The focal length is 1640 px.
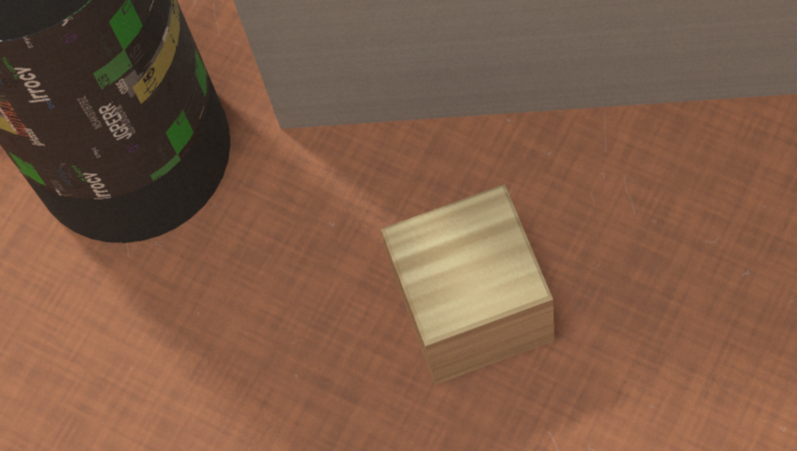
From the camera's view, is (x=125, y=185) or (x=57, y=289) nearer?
(x=125, y=185)

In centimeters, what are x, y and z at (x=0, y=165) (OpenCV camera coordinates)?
(-15.0, -2.3, 62.1)

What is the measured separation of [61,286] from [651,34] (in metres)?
0.23

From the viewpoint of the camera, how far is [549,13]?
0.54 m

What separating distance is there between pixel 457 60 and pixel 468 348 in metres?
0.10

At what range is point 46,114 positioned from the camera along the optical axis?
1.664 feet

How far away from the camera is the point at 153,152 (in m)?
0.55

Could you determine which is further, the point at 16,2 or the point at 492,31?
the point at 492,31

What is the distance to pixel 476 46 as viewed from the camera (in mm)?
562

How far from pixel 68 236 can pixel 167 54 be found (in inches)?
4.38

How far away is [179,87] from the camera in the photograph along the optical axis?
54.3 centimetres

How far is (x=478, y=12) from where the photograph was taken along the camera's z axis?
1.775ft

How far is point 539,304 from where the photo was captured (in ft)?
1.75

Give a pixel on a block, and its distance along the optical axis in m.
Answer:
[470, 284], 0.536 m

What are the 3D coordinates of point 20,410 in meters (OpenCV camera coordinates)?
(-0.134, 0.065, 0.581)

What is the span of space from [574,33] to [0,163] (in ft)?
0.73

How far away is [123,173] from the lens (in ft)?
1.81
